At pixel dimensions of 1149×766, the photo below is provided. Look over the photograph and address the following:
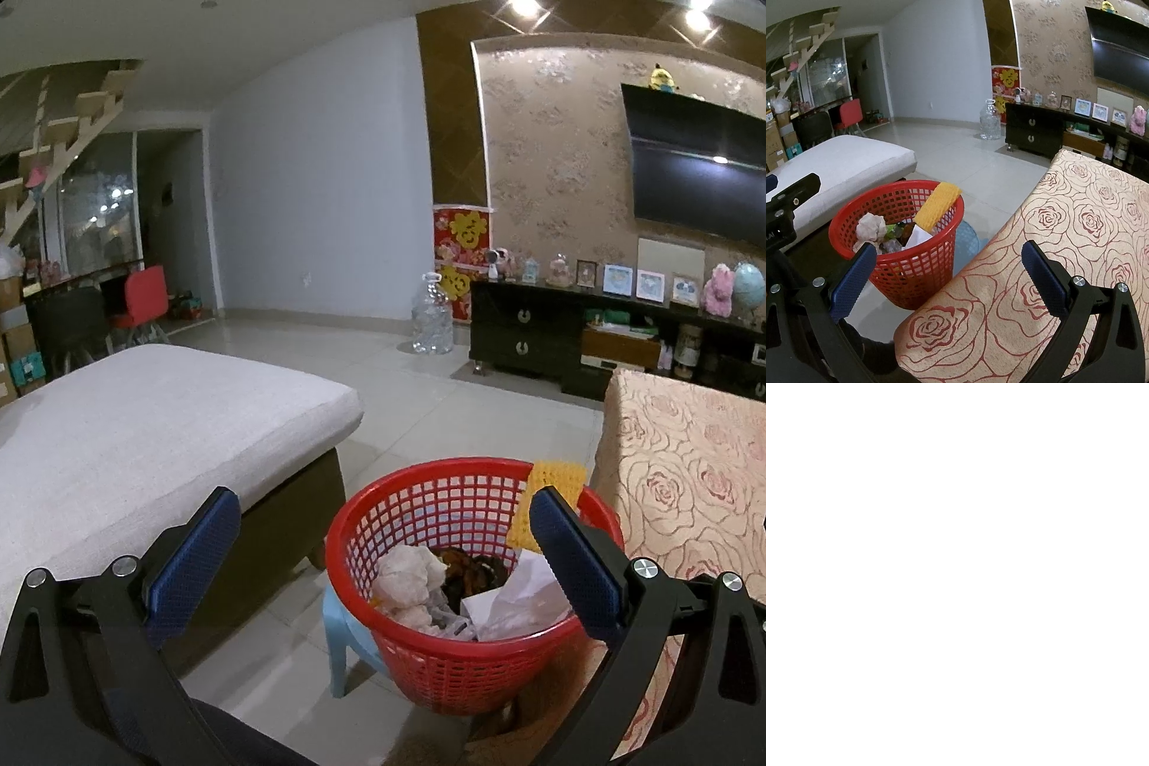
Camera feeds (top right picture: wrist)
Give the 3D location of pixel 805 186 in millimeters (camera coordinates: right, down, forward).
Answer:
(-122, -5, 109)

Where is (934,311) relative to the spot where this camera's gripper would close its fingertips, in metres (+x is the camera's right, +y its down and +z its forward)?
(-0.022, 0.109, 0.059)

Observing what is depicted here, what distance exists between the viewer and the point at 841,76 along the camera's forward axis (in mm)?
2370

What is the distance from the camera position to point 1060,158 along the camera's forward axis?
519mm

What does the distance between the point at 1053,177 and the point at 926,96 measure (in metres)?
2.673

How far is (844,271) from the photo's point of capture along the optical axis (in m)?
0.071

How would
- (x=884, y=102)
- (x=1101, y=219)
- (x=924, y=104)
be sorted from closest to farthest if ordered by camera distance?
(x=1101, y=219) → (x=924, y=104) → (x=884, y=102)

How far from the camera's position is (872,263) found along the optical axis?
9.8 centimetres

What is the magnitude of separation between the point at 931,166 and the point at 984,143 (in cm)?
65.4

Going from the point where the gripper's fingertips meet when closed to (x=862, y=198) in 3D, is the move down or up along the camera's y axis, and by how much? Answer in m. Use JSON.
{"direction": "up", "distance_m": 0.026}

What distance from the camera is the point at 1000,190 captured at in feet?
3.620

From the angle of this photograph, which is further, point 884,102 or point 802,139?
point 884,102

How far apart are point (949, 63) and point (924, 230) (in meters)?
2.457

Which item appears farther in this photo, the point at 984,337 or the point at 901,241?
the point at 901,241

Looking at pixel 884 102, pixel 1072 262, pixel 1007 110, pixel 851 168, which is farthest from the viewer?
pixel 884 102

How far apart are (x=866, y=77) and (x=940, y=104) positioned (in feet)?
8.483

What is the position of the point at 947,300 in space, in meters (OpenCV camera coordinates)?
(-0.012, 0.138, 0.201)

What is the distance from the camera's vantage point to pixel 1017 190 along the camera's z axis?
1089mm

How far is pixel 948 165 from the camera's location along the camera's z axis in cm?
143.9

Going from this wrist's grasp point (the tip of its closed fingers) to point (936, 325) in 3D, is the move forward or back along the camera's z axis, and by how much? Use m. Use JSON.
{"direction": "forward", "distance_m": 0.043}

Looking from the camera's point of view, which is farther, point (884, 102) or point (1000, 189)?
point (884, 102)

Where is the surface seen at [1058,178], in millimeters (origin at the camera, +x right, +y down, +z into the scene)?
(265, -36, 425)

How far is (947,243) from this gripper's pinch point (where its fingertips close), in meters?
0.105

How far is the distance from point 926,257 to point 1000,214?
2.527 feet

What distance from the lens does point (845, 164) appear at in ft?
1.727

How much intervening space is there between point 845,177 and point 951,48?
2.263m

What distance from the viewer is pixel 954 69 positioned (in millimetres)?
1971
